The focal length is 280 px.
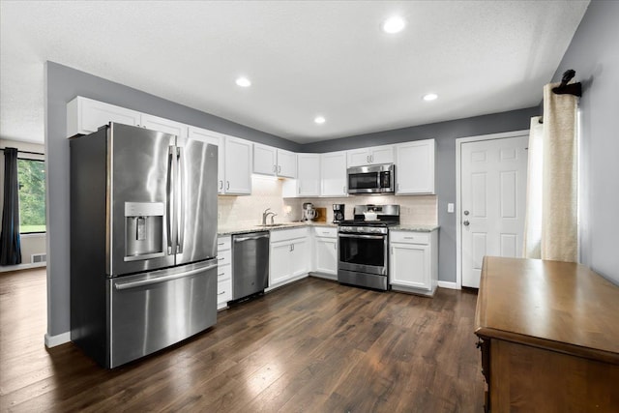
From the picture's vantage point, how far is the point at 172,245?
7.94ft

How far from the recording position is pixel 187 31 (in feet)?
6.67

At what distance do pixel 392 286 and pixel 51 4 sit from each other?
4396 millimetres

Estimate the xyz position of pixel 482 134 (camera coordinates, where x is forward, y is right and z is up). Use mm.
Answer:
(3908, 2423, 1005)

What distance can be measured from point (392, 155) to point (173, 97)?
3.10 metres

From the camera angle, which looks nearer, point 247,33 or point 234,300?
point 247,33

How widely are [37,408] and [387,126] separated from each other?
471 cm

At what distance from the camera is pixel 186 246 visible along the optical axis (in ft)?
8.30

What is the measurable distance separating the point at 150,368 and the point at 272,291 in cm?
202

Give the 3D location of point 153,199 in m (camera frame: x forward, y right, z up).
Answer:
(2.31, -1.30, 0.06)

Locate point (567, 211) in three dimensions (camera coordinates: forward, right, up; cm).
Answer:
(184, 170, -3)

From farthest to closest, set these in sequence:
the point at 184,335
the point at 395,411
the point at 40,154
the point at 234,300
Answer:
1. the point at 40,154
2. the point at 234,300
3. the point at 184,335
4. the point at 395,411

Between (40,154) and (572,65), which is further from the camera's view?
(40,154)

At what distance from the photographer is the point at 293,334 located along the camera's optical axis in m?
2.66

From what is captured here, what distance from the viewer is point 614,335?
0.74 metres

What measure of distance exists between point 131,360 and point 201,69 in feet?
8.32

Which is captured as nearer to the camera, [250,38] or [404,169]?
[250,38]

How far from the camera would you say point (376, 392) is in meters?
1.83

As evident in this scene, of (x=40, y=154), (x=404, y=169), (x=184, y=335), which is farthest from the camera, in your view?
(x=40, y=154)

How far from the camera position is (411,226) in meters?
4.08

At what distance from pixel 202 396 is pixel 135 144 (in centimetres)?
190

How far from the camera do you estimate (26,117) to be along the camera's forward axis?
420 cm

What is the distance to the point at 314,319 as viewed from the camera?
3008mm
